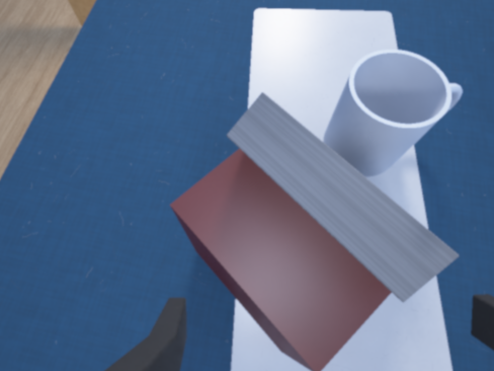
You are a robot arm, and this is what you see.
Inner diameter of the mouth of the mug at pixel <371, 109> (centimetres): 8.9 cm
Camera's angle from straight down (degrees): 23°
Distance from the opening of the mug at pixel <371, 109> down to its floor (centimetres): 11.0 cm
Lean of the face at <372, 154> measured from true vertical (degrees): 1°
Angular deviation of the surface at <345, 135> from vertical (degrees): 1°
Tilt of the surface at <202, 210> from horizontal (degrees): 0°
